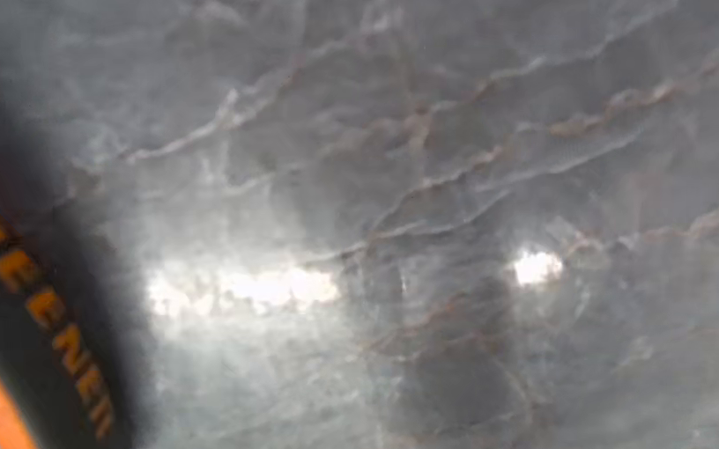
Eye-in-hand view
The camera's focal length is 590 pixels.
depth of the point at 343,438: 10.7cm
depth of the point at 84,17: 7.6cm
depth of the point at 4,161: 8.6cm
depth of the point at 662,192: 8.0cm
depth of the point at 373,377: 10.0cm
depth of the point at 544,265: 8.7cm
